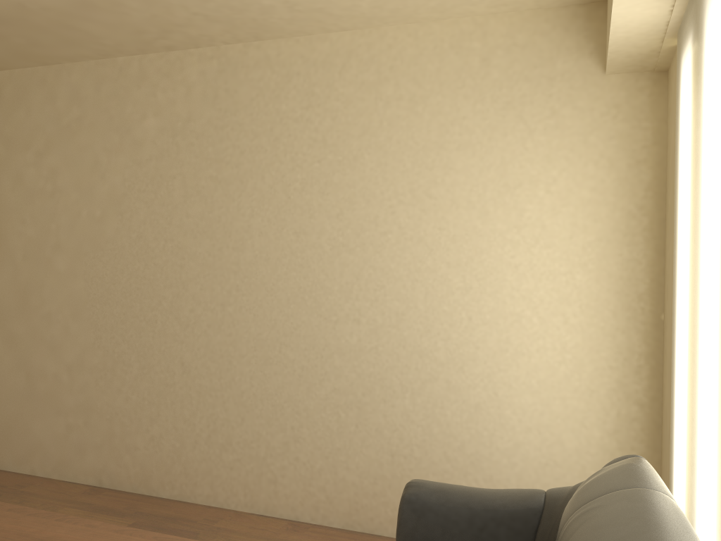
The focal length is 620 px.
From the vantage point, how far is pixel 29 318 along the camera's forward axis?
4579 mm

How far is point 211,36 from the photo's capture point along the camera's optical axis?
401cm

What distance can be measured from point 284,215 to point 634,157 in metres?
2.03

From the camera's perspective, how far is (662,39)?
2.85 metres

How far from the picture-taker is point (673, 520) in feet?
4.38

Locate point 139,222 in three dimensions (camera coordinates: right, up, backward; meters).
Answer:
(-1.52, 0.33, -4.29)

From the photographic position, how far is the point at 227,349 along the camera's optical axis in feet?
13.2

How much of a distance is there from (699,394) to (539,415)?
1350 millimetres

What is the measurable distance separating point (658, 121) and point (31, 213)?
13.9 ft

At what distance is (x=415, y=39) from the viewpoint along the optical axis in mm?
3691

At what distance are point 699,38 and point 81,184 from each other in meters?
3.93

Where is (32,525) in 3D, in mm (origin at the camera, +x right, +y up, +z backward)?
(-1217, -945, -2313)

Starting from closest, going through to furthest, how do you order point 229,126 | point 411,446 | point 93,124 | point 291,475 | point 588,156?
point 588,156 < point 411,446 < point 291,475 < point 229,126 < point 93,124

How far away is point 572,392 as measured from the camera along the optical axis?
10.8ft

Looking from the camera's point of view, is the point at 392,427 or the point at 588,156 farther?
the point at 392,427

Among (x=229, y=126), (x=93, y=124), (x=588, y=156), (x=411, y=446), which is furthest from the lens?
(x=93, y=124)

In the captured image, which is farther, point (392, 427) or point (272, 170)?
point (272, 170)

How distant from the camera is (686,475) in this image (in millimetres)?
2280

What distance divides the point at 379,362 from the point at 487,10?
2.09 m

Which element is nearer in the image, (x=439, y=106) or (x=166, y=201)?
(x=439, y=106)

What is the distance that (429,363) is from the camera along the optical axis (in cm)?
356

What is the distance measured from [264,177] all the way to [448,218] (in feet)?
4.02

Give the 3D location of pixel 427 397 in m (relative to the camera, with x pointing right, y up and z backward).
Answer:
(0.38, -0.72, -3.56)
